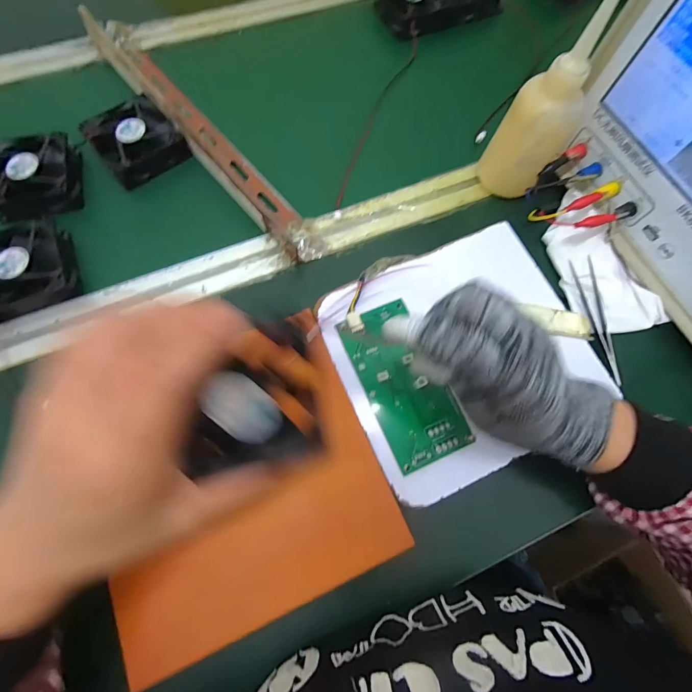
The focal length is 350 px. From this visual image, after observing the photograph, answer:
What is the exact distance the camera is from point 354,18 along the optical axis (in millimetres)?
470

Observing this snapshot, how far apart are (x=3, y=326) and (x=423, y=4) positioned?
58.4 cm

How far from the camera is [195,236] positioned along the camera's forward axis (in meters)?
0.460

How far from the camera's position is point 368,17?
469 millimetres

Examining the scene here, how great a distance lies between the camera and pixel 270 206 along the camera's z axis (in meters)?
0.366

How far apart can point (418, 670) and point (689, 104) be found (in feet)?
1.384

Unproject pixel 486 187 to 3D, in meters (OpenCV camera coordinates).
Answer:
(0.149, -0.168, 0.376)

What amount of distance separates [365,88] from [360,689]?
0.631 m

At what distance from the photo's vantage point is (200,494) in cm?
17.0

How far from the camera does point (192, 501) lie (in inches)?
6.53

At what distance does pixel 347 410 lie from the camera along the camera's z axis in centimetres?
28.9

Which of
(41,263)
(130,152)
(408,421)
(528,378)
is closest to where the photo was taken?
(528,378)

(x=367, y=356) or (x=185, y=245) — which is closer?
(x=367, y=356)

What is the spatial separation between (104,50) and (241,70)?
0.153 metres

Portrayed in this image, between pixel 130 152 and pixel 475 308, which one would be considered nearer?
pixel 475 308

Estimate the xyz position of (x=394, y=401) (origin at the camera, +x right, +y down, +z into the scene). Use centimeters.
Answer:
(4.0, 4.5, 29.1)

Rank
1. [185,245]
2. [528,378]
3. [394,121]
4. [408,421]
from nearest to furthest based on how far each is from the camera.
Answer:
[528,378] < [408,421] < [185,245] < [394,121]

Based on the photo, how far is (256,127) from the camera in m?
0.493

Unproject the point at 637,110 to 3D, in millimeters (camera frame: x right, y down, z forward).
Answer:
(240, -194, 293)

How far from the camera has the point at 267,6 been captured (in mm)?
461

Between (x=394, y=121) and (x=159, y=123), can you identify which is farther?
(x=394, y=121)

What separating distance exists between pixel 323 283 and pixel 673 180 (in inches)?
12.06

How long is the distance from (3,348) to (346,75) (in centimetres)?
51.5
